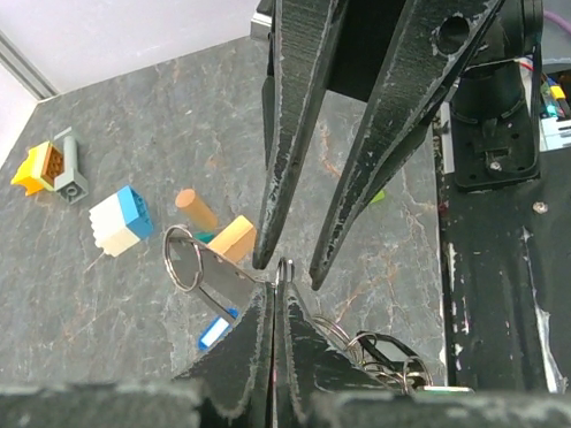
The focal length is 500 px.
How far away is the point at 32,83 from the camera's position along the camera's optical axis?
926mm

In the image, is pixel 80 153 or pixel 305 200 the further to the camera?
pixel 80 153

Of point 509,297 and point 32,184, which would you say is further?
point 32,184

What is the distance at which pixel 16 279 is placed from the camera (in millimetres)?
636

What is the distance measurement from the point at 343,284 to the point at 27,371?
0.36 meters

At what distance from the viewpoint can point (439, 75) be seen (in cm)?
13.0

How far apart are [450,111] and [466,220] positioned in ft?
0.41

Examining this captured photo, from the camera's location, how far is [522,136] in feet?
1.47

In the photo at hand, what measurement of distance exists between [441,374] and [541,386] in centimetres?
6.7

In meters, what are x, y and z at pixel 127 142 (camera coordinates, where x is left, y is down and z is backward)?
(0.229, -0.104, -0.721)

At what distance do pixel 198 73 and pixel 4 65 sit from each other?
1.318 feet

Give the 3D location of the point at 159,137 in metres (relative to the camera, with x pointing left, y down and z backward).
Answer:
(0.175, -0.106, -0.694)

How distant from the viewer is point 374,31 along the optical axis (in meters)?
0.16

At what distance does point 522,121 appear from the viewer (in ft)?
1.50

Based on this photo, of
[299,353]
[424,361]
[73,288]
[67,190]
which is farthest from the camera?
[67,190]

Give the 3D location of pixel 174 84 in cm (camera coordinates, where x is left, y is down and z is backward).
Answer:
(17.0, -19.7, -76.4)

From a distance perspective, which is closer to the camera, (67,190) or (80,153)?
(67,190)

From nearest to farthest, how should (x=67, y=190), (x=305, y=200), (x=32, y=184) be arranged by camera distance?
(x=305, y=200) → (x=67, y=190) → (x=32, y=184)

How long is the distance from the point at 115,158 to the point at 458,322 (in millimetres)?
525

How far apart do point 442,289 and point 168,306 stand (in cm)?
27.1

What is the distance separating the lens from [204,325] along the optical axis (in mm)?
476

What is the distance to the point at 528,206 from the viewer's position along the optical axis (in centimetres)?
41.6

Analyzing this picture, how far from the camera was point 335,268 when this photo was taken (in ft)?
1.50
